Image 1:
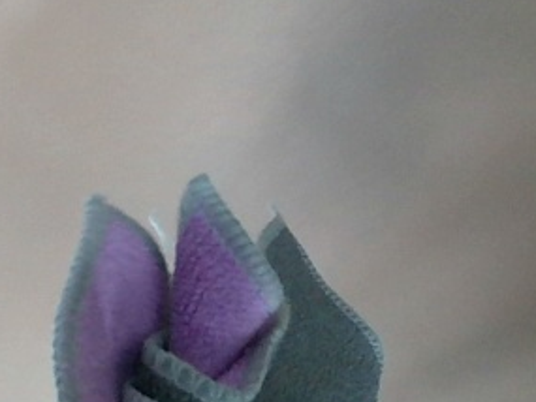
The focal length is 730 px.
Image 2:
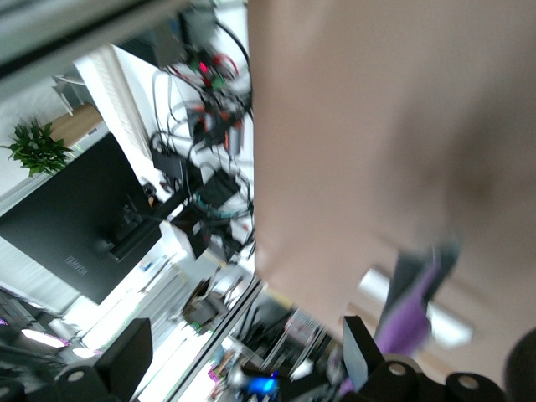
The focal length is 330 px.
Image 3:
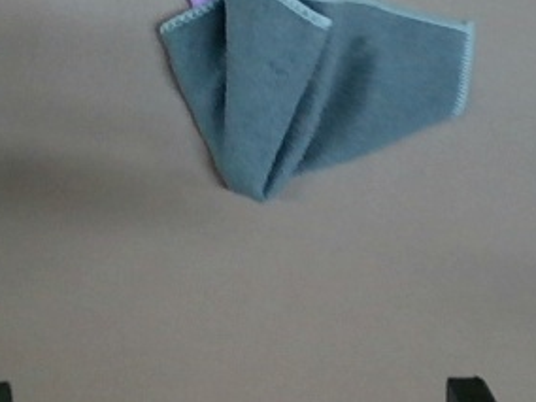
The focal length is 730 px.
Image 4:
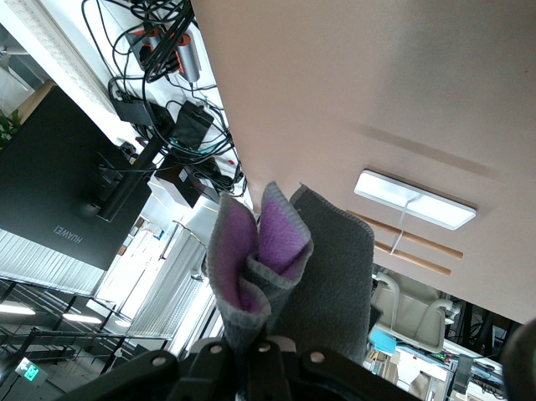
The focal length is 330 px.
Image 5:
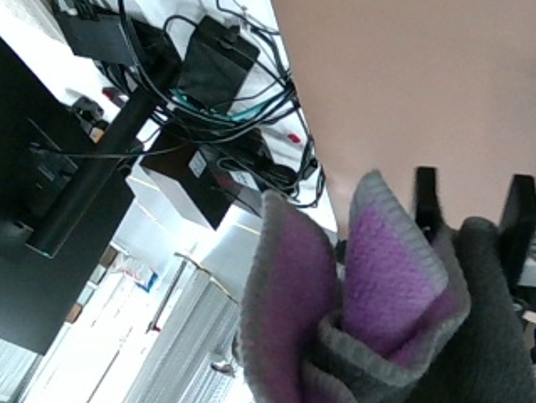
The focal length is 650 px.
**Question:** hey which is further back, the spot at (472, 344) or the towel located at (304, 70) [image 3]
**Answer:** The spot at (472, 344).

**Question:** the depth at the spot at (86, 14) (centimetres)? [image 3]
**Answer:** It's 39.1 cm away.

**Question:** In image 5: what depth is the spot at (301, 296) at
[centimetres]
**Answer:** Roughly 16.5 cm from the viewpoint.

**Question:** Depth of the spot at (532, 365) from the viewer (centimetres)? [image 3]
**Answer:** I'd estimate 47.8 cm.

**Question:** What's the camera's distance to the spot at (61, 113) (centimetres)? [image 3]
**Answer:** I'd estimate 40.1 cm.

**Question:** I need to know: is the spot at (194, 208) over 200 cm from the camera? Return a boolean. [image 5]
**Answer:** False

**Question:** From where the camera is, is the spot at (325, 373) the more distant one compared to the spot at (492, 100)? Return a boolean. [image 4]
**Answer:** False

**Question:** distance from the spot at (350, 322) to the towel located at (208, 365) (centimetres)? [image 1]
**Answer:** 4.9 cm or so.

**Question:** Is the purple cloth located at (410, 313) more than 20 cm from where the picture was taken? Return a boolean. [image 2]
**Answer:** True

